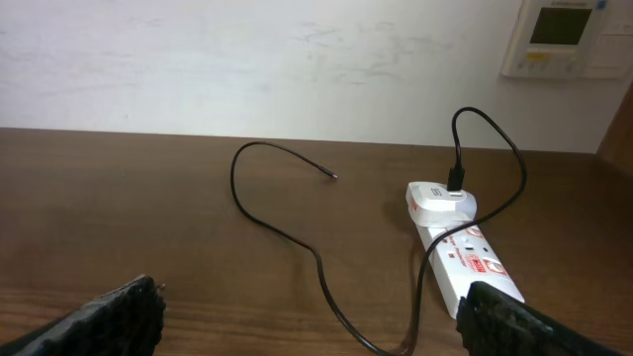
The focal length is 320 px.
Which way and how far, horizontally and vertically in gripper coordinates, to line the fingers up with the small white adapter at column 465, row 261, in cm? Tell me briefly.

Move the gripper 15.0 cm right and 13.8 cm down.

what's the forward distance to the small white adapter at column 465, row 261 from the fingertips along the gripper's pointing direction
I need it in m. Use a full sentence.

The along-axis distance from the fingertips to the small white adapter at column 465, row 261 works out to 0.184 m.

